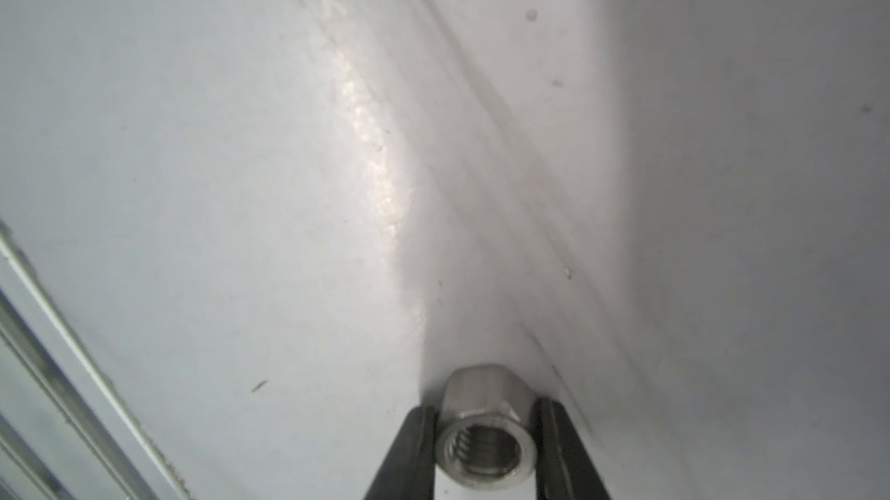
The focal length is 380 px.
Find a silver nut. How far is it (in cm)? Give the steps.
Position in the image: (486, 452)
Edge pixels: (438, 427), (530, 427)
Span in pixels = 530 − 438 = 92 px
Actual span ≈ 2.0 cm
Distance from the camera = focal length × actual span ÷ span in pixels = 380 × 2.0 ÷ 92 = 8.3 cm
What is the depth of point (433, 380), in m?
0.092
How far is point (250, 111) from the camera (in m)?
0.071
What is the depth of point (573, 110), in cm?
6.8
